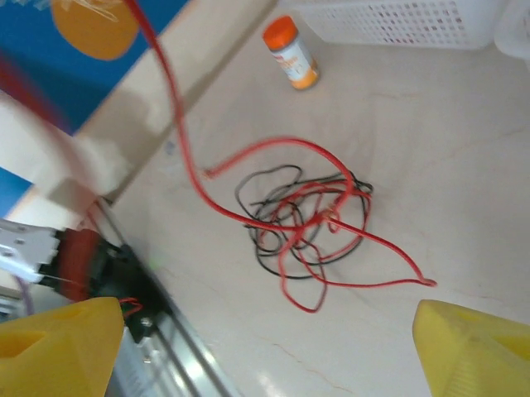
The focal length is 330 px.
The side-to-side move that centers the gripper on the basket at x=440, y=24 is 202 mm right.
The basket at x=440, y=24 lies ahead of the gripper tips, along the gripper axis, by 360 mm.
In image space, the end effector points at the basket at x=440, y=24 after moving up.
